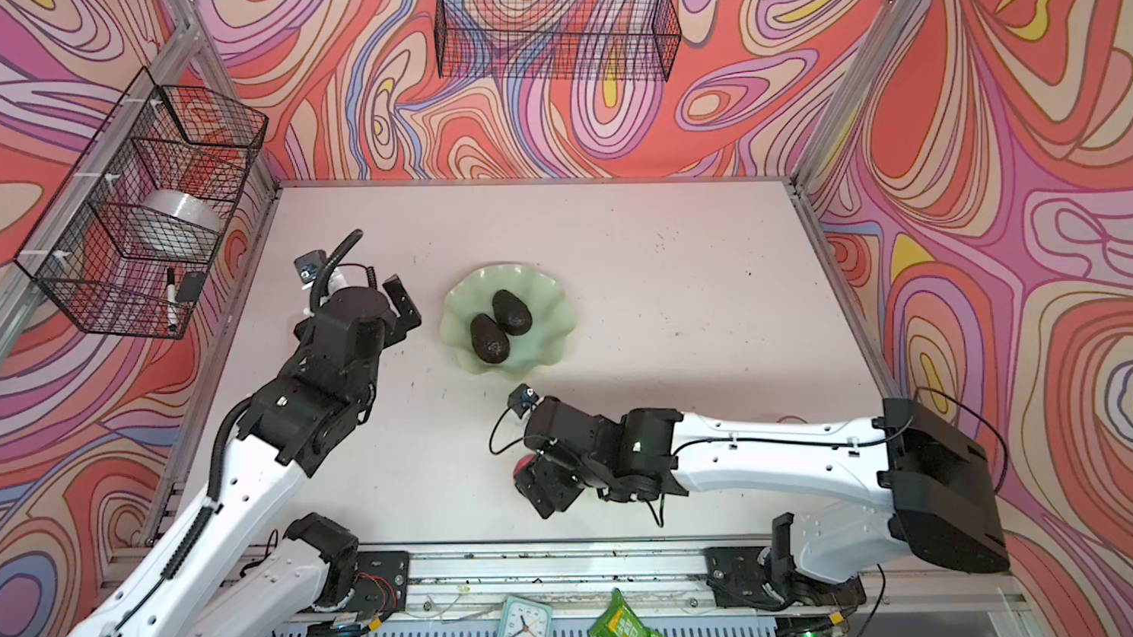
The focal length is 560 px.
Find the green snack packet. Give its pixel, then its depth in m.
(616, 618), 0.711 m
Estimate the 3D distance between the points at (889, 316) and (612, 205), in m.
0.548
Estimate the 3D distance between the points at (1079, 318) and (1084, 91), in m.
0.268
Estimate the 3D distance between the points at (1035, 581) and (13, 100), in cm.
138.7
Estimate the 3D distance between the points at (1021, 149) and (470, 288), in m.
0.817
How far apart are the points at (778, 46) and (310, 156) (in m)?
0.970
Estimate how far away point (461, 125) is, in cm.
116.7
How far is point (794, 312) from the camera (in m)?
1.033
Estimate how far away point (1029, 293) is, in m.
0.723
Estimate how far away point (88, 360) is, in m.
0.742
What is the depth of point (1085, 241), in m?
0.655
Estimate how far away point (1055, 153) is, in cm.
68.7
